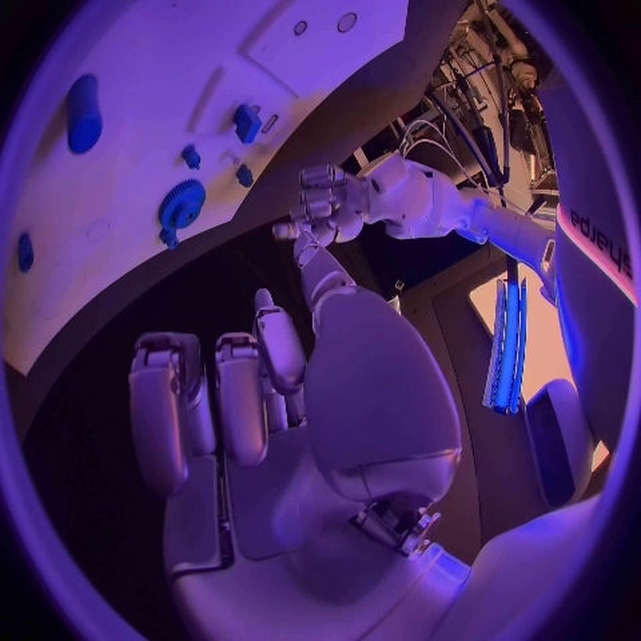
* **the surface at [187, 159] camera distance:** 12 centimetres
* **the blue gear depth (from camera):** 15 centimetres
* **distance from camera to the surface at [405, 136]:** 87 centimetres
